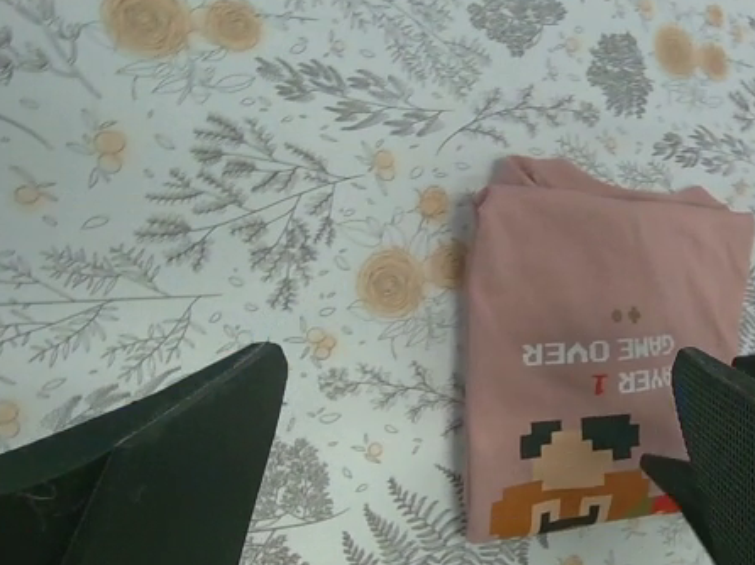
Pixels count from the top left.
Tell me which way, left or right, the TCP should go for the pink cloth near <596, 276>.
Right!
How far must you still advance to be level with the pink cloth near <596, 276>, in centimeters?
Around 18.6 cm forward.
